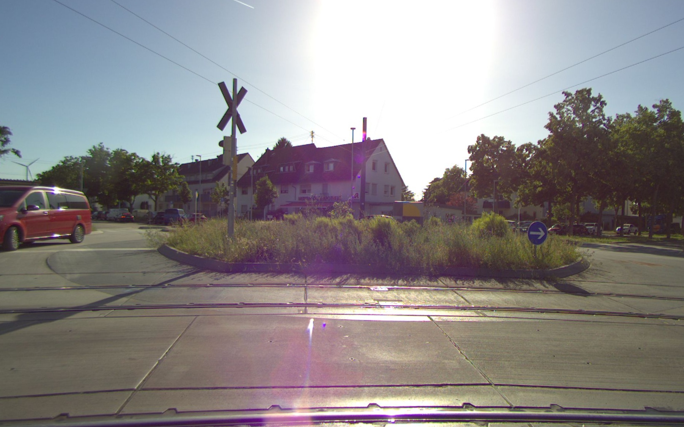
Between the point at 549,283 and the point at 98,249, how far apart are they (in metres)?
11.2

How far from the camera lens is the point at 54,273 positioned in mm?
7333

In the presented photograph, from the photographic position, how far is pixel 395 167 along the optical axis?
49.3 meters

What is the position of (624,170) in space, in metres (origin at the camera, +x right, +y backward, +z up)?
(27.22, -35.74, 4.00)

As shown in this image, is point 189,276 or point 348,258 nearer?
point 189,276

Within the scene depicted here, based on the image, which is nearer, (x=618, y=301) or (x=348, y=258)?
(x=618, y=301)

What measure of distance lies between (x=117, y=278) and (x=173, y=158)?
59.3 meters

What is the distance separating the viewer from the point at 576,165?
34289mm

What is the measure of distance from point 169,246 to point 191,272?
9.91 feet

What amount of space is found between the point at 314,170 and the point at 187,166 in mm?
40649

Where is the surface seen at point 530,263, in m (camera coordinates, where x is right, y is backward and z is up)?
(4.69, -9.22, -1.19)

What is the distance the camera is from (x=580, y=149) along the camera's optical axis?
33.1 metres

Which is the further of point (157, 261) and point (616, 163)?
point (616, 163)

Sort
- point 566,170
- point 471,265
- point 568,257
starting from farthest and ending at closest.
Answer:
1. point 566,170
2. point 568,257
3. point 471,265

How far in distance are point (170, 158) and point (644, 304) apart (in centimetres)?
6430

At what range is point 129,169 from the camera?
56342 mm

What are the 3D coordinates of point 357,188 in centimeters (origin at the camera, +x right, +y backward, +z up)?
(185, -4374, 280)

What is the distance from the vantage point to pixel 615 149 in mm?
33171

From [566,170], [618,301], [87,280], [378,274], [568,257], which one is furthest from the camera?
[566,170]

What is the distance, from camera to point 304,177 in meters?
48.8

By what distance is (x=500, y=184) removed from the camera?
4425 centimetres

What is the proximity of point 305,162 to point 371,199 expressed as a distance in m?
11.1

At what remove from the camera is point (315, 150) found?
5344 centimetres
